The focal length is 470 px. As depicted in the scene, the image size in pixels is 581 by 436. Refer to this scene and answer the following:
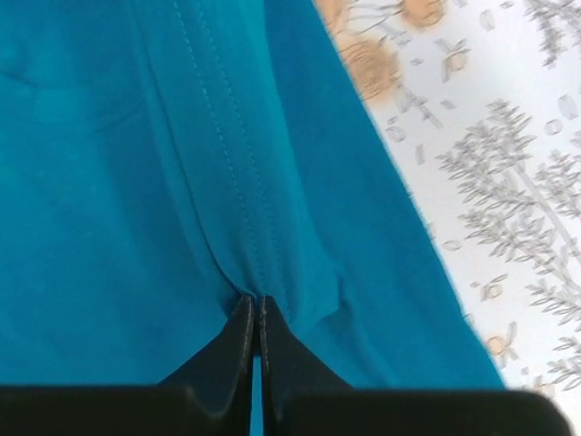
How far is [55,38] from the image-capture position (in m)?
0.22

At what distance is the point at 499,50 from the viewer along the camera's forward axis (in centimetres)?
22.8

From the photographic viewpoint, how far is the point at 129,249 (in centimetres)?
21.9

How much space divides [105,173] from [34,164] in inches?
1.38

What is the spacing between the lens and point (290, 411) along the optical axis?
0.124 ft

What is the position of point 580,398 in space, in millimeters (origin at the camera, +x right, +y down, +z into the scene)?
(141, 88, 229)

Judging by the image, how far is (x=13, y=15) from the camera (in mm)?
217

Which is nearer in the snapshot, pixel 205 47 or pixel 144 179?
pixel 205 47

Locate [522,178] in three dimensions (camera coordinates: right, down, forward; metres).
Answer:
(0.110, -0.019, 0.228)

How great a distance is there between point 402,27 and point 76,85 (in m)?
0.16

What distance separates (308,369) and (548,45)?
8.42 inches

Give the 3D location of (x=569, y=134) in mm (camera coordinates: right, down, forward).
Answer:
(132, -39, 229)

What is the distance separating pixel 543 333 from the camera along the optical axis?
22.8 cm

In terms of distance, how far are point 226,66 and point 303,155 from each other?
0.241 ft

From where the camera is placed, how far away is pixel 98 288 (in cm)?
21.9

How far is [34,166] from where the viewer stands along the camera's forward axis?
218 millimetres

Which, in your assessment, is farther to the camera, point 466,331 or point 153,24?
point 466,331

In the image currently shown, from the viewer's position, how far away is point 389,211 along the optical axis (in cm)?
22.1

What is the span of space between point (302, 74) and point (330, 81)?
0.01m

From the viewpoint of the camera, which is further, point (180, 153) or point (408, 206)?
point (408, 206)

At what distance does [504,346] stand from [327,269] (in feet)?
0.31
